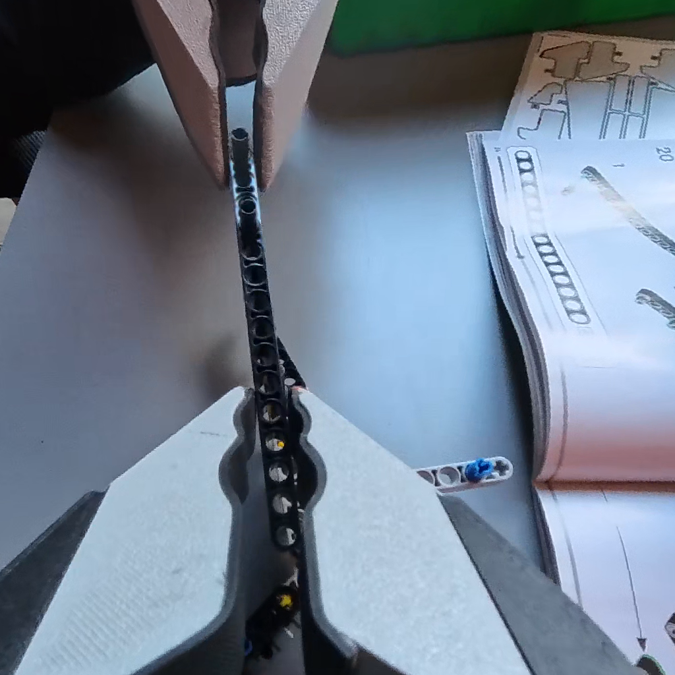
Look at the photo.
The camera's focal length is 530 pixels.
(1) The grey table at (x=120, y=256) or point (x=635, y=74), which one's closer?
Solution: Should be the grey table at (x=120, y=256).
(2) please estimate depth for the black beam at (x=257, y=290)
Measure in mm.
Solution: About 157 mm.
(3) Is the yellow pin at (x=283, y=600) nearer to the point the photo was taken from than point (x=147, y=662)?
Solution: no
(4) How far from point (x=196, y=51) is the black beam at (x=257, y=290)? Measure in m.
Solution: Close to 0.070 m.
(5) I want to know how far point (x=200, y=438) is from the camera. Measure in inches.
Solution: Approximately 4.2 in.
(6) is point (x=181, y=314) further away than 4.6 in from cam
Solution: yes
